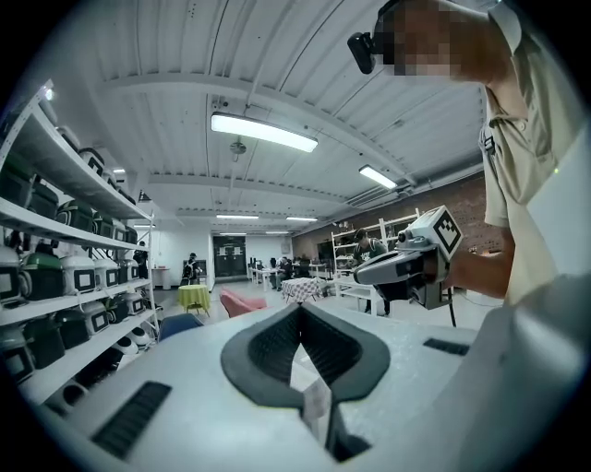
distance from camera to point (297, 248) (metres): 6.23
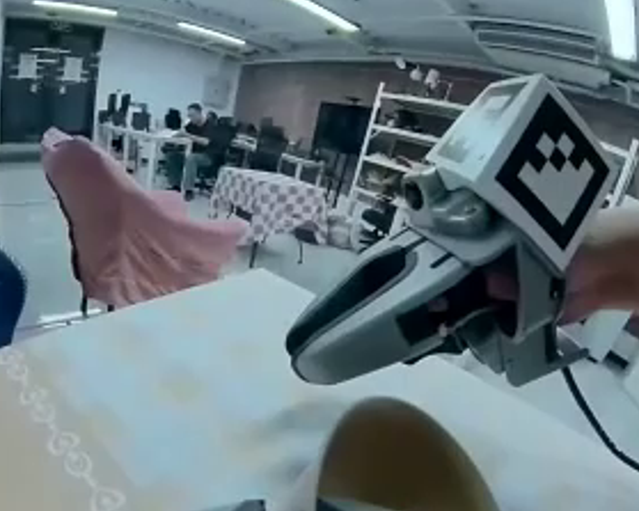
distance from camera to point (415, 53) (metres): 4.67
